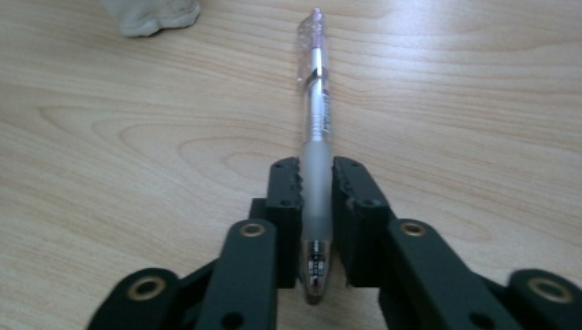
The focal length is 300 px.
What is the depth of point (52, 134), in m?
0.134
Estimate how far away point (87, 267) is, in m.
0.103
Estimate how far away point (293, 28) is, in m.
0.172
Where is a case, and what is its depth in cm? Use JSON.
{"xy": [150, 14], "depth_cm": 16.1}
